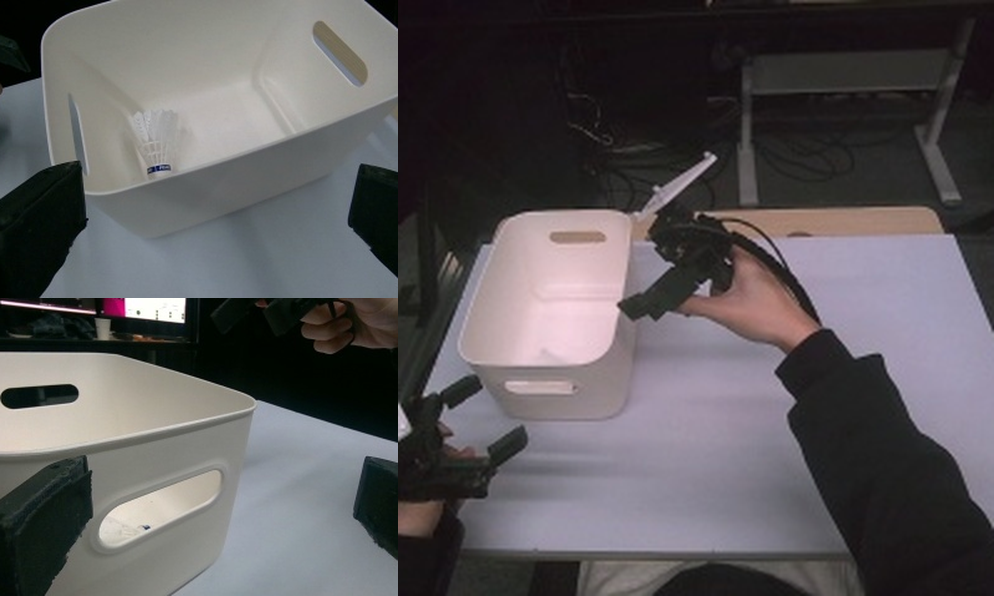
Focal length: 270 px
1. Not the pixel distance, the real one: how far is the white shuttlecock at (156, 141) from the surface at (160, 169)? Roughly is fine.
The white shuttlecock at (156, 141) and the surface at (160, 169) are 4cm apart.
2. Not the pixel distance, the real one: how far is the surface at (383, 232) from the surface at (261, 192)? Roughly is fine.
The surface at (383, 232) and the surface at (261, 192) are 18cm apart.
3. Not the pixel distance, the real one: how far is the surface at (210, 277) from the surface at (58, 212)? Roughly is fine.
The surface at (210, 277) and the surface at (58, 212) are 22cm apart.
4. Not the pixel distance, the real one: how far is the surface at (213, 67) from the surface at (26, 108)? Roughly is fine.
The surface at (213, 67) and the surface at (26, 108) are 26cm apart.
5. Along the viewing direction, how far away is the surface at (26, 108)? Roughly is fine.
The distance between the camera and the surface at (26, 108) comes out to 37cm.
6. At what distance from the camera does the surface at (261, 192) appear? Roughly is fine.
The surface at (261, 192) has a depth from the camera of 25cm.
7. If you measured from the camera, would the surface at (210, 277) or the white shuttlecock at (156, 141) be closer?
Out of the surface at (210, 277) and the white shuttlecock at (156, 141), closest to the camera is the surface at (210, 277).
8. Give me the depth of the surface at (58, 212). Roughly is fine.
Looking through the camera, the surface at (58, 212) is about 7cm away.
